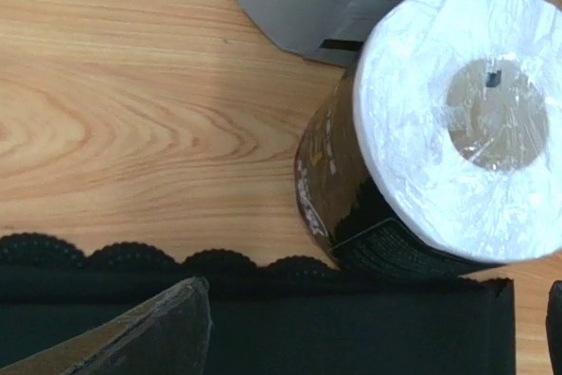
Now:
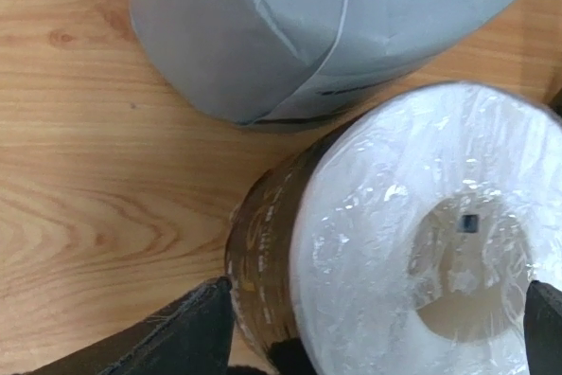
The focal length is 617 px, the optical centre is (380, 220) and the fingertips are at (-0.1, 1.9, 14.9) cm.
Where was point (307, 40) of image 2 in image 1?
out of view
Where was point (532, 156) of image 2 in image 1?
[544, 29]
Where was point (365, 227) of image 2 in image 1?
[412, 71]
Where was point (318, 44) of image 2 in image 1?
out of view
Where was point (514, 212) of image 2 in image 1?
[529, 70]
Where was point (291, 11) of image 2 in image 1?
out of view
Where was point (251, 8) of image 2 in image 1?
out of view
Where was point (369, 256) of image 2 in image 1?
[415, 88]
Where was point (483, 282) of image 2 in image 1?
[506, 123]
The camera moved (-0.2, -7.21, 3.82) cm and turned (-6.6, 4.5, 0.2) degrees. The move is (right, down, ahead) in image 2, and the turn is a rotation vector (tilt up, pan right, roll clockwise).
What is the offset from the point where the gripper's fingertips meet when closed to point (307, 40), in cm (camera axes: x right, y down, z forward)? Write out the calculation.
In image 1: out of view, so can't triangulate
Depth ≈ 14.5 cm
Right of the camera = (x - centre x) * depth / focal length = (307 - 380) * 14.5 / 617 = -1.7 cm
Down from the camera = (y - centre y) * depth / focal length = (40 - 220) * 14.5 / 617 = -4.2 cm
From the fingertips = (right, down, depth) - fingertips = (-1.7, -4.2, 14.5) - (-0.1, 1.9, 14.9) = (-1.6, -6.1, -0.4) cm
Is that point where the fingertips would close? no
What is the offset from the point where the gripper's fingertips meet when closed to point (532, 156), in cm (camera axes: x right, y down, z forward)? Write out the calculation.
In image 1: (544, 29)
Lens distortion: small
With the camera's turn undone = (544, 29) rotated by (6.6, -4.5, -0.2) degrees = (498, -48)
Shift in y = -48 - 156 = -204 px
Pixels from centre = -48 - 220 = -268 px
Depth = (focal length * move down - pixels from centre * move ahead) / shift = (617 * (-7.21) - (-268) * 3.82) / (-204) = (-4448.57 - (-1023.76)) / (-204) = -3424.81 / (-204) = 16.8 cm
Right of the camera = (x - centre x) * depth / focal length = (532 - 380) * 16.8 / 617 = 4.1 cm
Down from the camera = (y - centre y) * depth / focal length = (156 - 220) * 16.8 / 617 = -1.7 cm
From the fingertips = (right, down, depth) - fingertips = (4.1, -1.7, 16.8) - (-0.1, 1.9, 14.9) = (4.2, -3.6, 1.9) cm
Is that point where the fingertips would close? no
